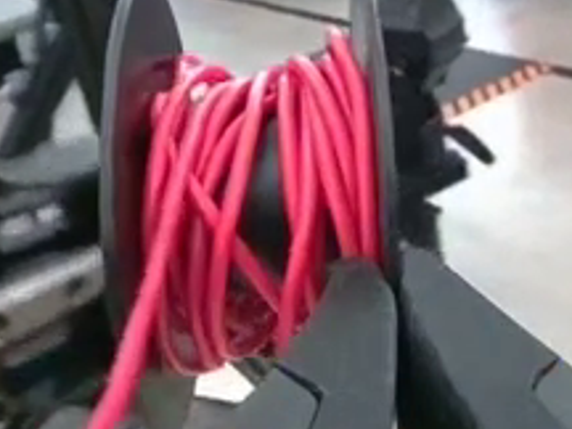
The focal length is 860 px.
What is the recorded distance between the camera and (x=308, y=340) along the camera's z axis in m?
0.079

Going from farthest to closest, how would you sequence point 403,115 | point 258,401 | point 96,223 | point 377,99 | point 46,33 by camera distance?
point 403,115 > point 46,33 > point 96,223 > point 377,99 > point 258,401

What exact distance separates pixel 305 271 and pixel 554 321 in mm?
1790

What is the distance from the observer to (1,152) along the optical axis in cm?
55.6

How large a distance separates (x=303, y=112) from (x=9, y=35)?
94.9 cm

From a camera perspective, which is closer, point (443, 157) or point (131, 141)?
point (131, 141)

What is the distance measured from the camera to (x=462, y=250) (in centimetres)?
213.4

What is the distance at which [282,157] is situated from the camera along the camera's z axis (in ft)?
0.397

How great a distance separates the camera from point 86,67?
21.93 inches

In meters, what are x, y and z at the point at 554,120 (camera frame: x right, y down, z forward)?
(0.845, -0.297, 2.659)

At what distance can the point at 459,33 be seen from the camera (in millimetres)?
724

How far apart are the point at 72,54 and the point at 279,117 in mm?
460

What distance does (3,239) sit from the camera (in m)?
0.175

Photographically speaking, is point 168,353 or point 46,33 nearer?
point 168,353

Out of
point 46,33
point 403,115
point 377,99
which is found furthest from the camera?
point 403,115

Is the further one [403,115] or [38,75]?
[403,115]

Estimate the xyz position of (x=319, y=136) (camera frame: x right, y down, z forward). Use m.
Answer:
(0.005, -0.011, 0.118)

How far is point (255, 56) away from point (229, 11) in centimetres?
94.4

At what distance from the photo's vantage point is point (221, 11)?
4.791 meters

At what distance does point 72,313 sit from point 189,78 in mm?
73

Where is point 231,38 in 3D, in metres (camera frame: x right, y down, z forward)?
(-0.273, -0.890, 4.283)

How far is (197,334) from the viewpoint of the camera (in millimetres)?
129

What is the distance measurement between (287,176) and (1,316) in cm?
8.3
